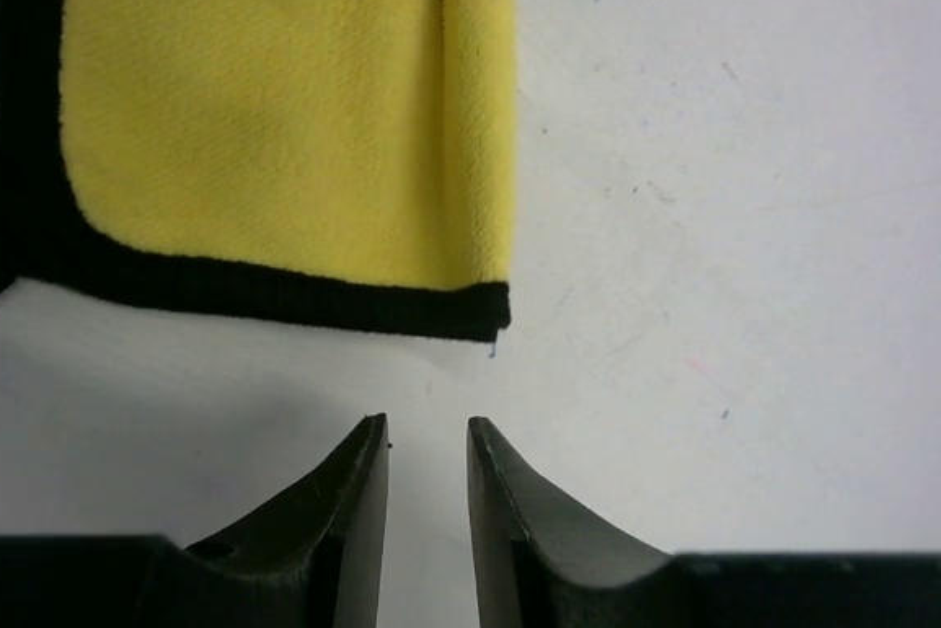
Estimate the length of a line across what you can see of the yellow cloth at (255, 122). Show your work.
Actual size: about 11.0 cm
Edge pixels: (62, 122), (514, 122)
Size in the image = 514 - 62 = 452 px
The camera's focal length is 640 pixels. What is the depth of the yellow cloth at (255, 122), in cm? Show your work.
Depth = focal length * actual size / size in the image = 640 * 11.0 / 452 = 15.6 cm
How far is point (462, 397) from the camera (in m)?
0.215
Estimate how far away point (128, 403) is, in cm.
16.5
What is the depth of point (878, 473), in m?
0.360
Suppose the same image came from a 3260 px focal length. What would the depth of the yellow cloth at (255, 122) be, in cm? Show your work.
Depth = focal length * actual size / size in the image = 3260 * 11.0 / 452 = 79.3 cm
